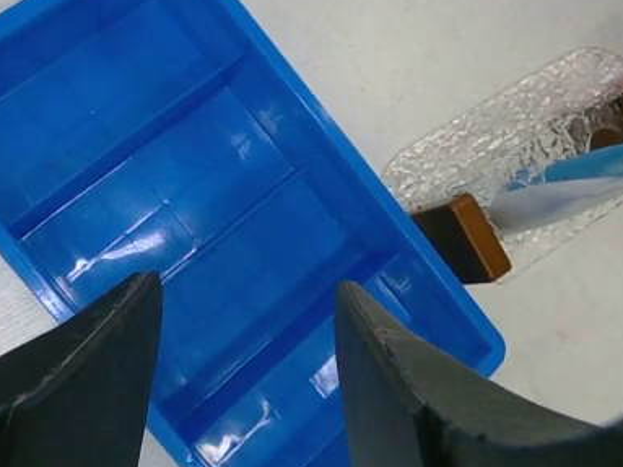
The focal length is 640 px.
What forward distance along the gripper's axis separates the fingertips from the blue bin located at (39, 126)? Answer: 23.5 centimetres
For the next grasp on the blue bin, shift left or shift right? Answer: left
